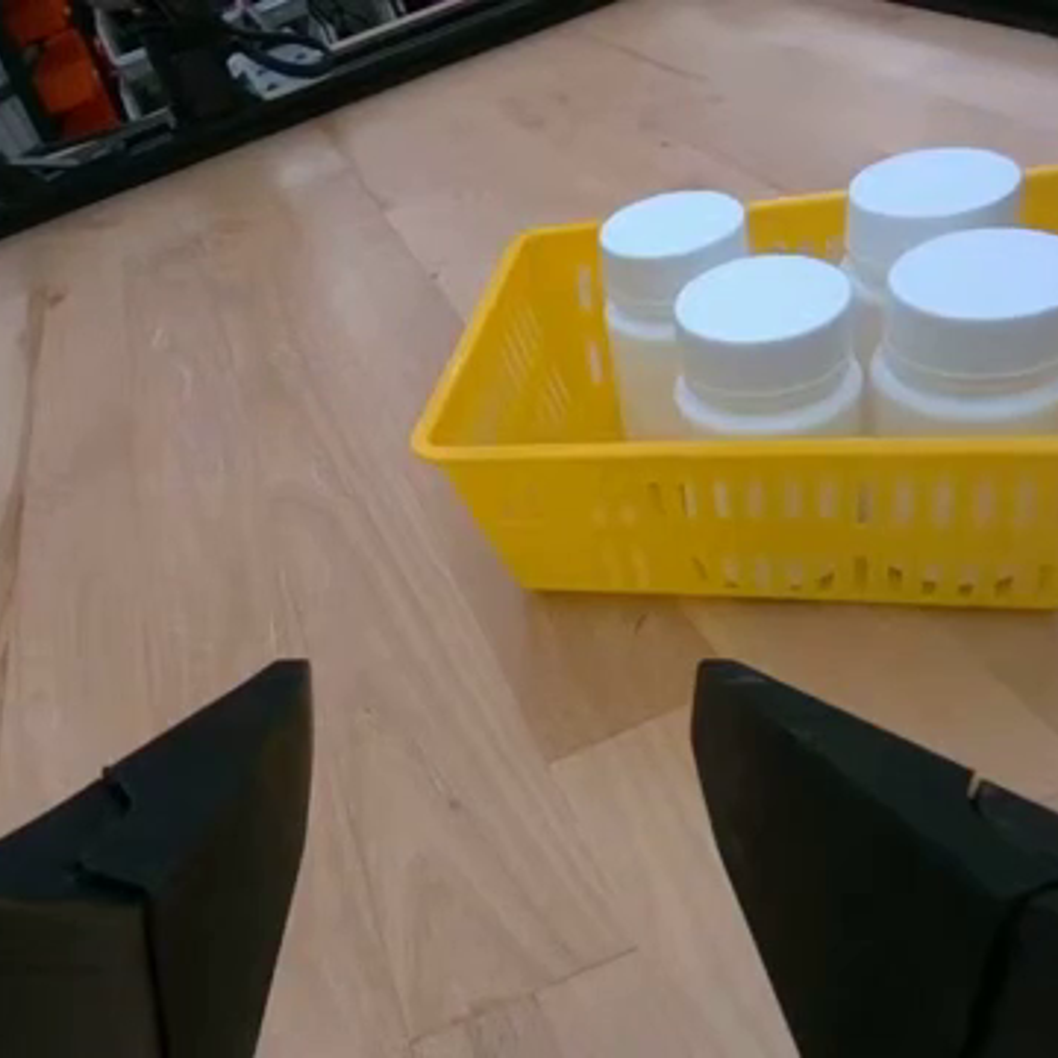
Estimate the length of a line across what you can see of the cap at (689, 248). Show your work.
Real size: about 3.4 cm
Endpoints: (601, 248), (745, 248)
Apparent size = 745 - 601 = 144 px
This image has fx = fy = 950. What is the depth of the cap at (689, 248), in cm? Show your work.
Depth = focal length * real size / apparent size = 950 * 3.4 / 144 = 22.4 cm
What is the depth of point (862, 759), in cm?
7.7
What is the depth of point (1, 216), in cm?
64.4
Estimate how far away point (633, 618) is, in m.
0.243
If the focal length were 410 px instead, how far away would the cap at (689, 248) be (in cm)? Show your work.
Depth = focal length * real size / apparent size = 410 * 3.4 / 144 = 9.7 cm
